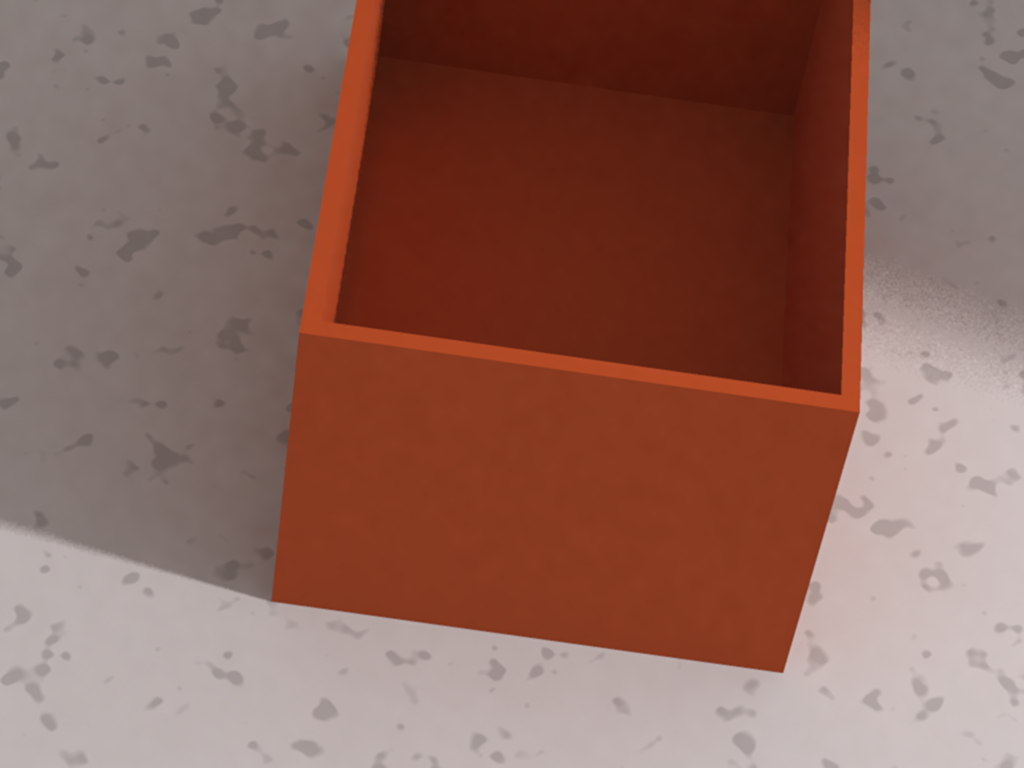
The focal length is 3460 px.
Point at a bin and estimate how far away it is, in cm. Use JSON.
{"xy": [593, 247], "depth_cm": 76.2}
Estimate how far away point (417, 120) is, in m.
0.78
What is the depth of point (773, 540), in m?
0.66
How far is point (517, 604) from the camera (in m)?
0.69
